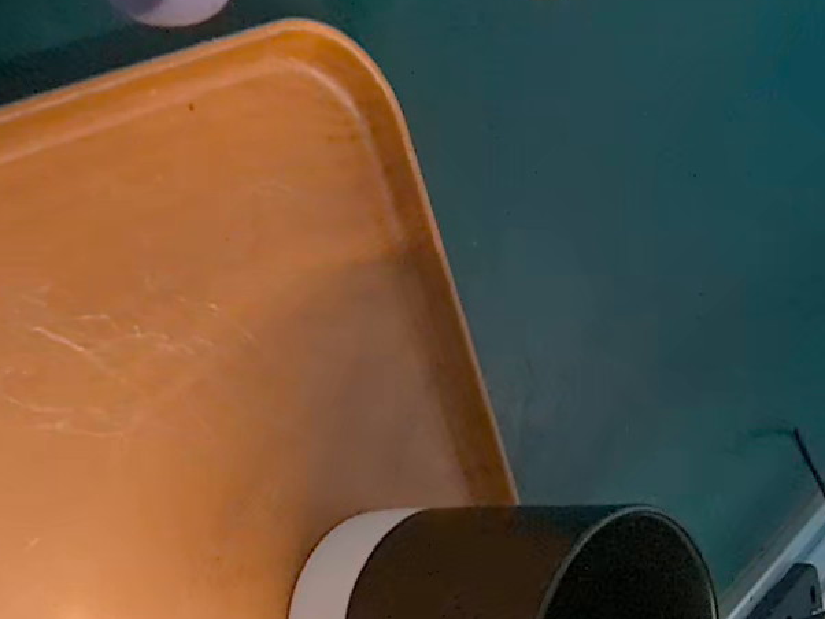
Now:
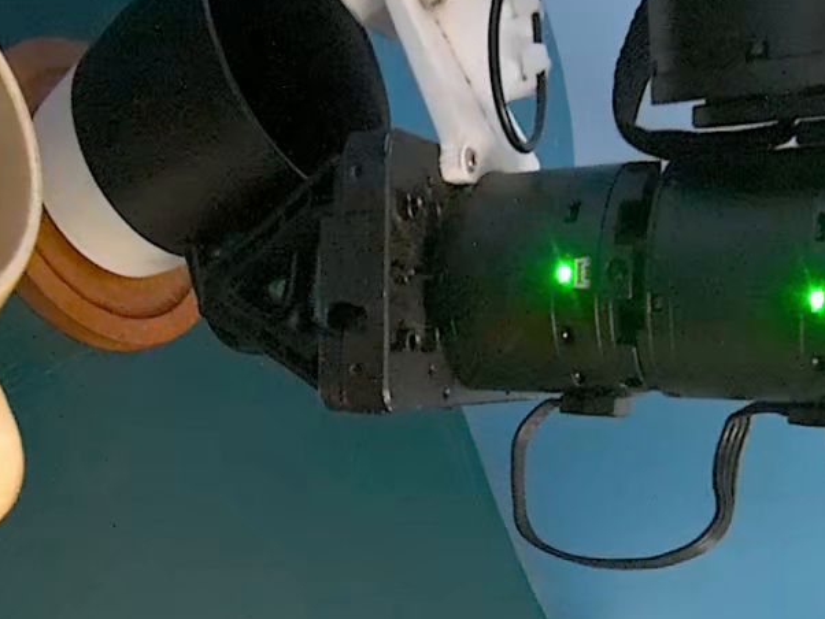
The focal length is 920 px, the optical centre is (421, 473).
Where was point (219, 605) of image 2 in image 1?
[654, 196]
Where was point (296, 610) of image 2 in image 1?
[706, 229]
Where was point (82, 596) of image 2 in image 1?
[565, 140]
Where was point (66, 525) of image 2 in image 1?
[560, 72]
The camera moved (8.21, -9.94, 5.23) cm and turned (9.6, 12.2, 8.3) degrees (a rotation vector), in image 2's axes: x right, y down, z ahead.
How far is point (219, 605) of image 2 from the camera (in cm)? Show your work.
Match in image 1: (654, 196)
Lens distortion: small, but non-square pixels can throw off triangulation
Estimated depth ≈ 36.9 cm
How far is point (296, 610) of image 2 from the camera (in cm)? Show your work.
Match in image 1: (706, 229)
Lens distortion: small, but non-square pixels can throw off triangulation
Estimated depth ≈ 40.6 cm
